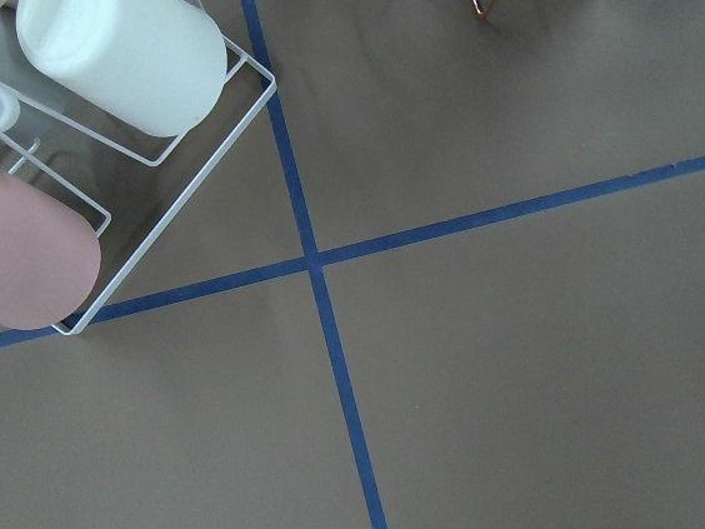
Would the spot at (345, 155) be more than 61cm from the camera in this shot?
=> no
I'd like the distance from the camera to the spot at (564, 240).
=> 42.0cm
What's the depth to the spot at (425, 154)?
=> 42.4cm
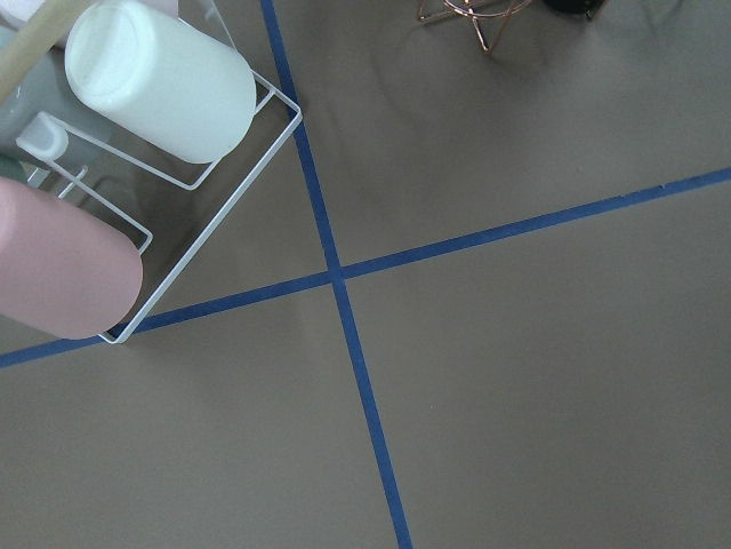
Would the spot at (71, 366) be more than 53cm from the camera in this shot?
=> no
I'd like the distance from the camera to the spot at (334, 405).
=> 41.1cm
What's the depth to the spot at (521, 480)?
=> 40.5cm
